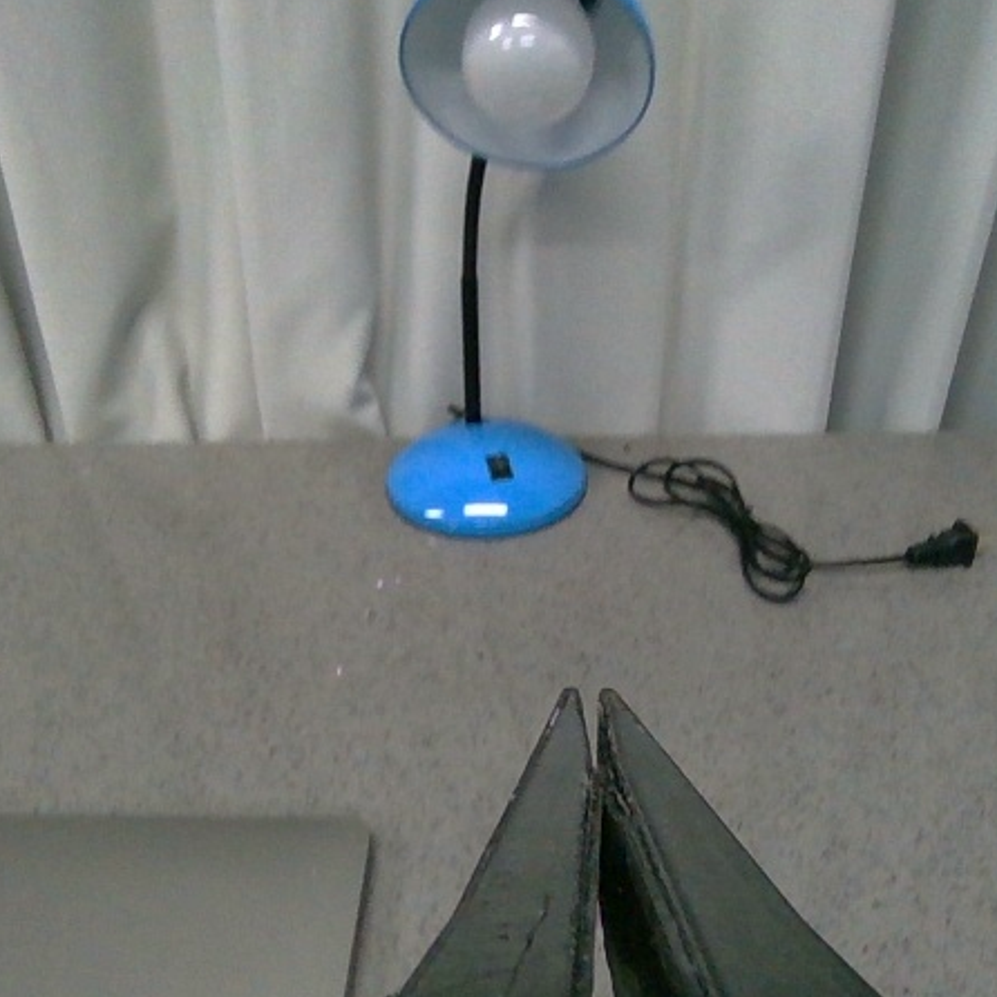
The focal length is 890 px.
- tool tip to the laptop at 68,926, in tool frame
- 7 in to the left, 10 in down and 5 in forward
